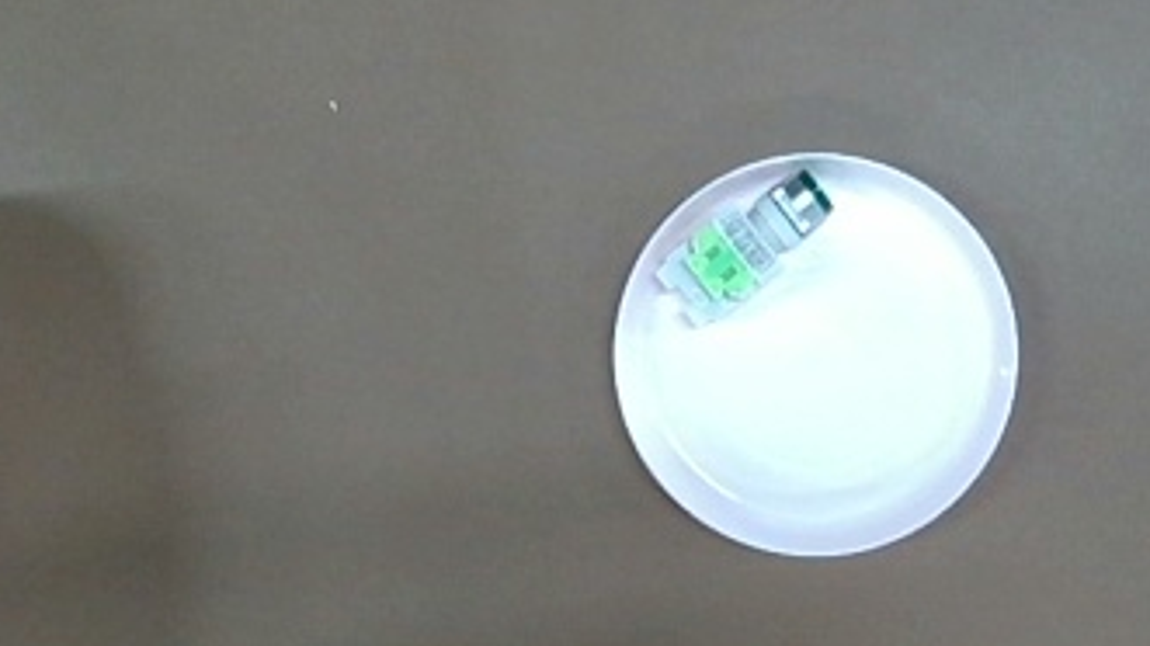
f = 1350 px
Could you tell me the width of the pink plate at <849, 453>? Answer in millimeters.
It's about 186 millimeters across.
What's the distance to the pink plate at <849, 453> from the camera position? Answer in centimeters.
Somewhere near 63.4 centimeters.
